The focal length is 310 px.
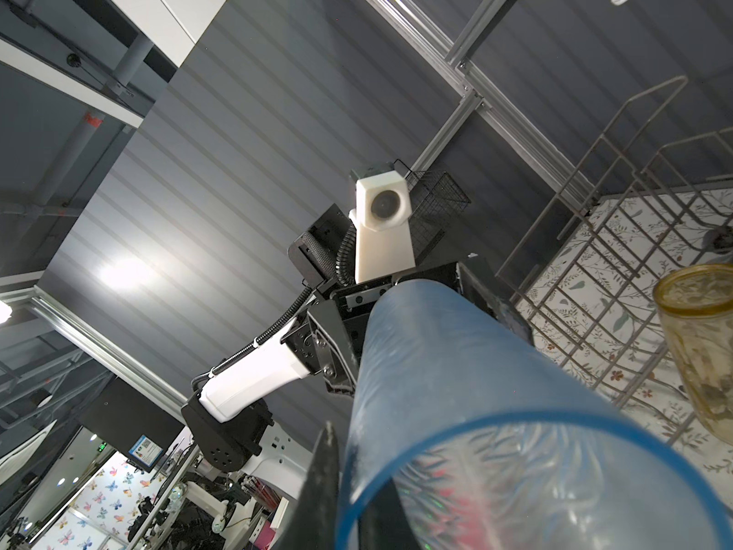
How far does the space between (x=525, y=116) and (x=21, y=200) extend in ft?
10.21

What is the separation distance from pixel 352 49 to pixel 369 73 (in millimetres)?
61

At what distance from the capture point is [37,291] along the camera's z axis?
0.69 meters

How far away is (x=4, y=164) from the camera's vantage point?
1.86 m

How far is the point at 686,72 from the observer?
44.4 cm

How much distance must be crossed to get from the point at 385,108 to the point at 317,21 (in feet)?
0.77

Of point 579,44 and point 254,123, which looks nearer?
point 579,44

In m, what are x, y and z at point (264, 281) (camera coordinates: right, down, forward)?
(-0.254, 0.014, 0.746)

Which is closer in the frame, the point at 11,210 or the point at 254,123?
the point at 254,123

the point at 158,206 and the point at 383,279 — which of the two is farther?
the point at 158,206

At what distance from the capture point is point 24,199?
2.06m

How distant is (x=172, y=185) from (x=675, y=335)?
867 millimetres

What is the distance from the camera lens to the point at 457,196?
28.79 inches

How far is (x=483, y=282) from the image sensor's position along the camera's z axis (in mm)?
208

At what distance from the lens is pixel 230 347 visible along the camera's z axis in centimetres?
76.0

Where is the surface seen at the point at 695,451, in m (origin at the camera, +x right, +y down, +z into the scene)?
(0.351, 0.176, 0.350)

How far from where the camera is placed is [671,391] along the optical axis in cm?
39.8

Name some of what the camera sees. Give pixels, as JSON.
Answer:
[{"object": "amber cup", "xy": [730, 361]}]
